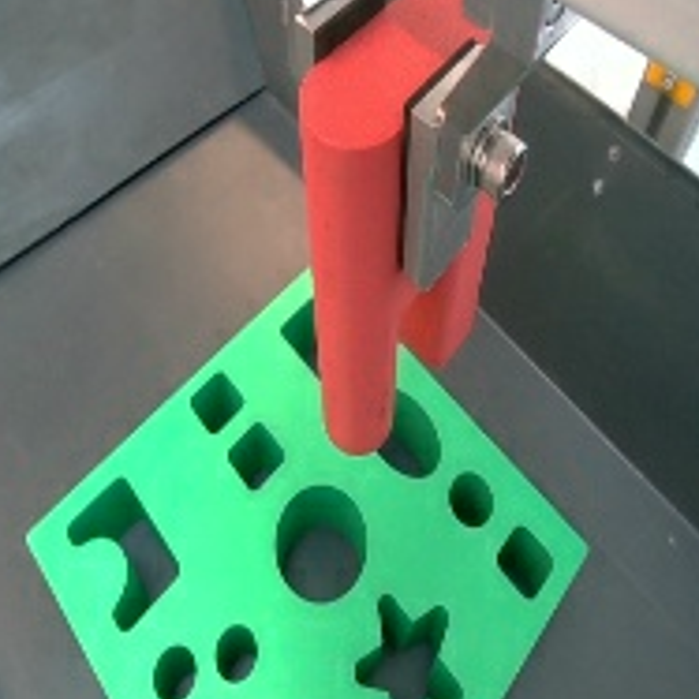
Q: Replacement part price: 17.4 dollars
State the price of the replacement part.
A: The replacement part costs 17.4 dollars.
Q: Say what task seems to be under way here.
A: Inserting a shaped part into a matching hole
Q: If you measured straight from the red block near (364, 244) to the surface at (390, 603) with a ruler, what would you get?
A: 9.4 inches
Q: Nearer to camera: the surface at (95, 641), or the red block near (364, 244)?
A: the red block near (364, 244)
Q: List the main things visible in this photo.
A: Red part, metal gripper jaws, green board with holes, grey surfaces
Q: Next: the surface at (506, 641) or the surface at (24, 54), which is closer to the camera?
A: the surface at (506, 641)
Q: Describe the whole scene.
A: Metal gripper jaws hold a red part with a long rounded edge above a green board. The board has cutouts of various shapes, including circles, rounded squares and a star. It sits on a dark grey surface with grey walls around it.
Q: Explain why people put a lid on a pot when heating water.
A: A lid traps heat and steam, so the water boils faster and uses less energy.
